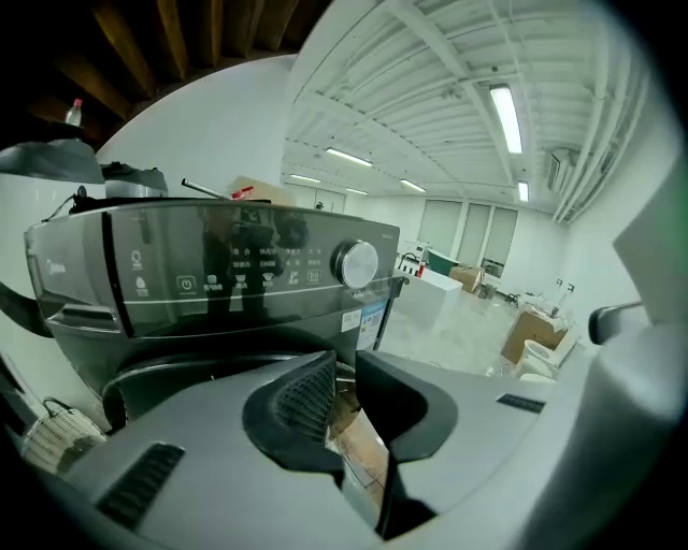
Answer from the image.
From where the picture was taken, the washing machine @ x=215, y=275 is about 0.14 m away.
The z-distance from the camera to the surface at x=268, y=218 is 0.16 m.
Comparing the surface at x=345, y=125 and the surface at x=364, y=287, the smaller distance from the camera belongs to the surface at x=364, y=287.
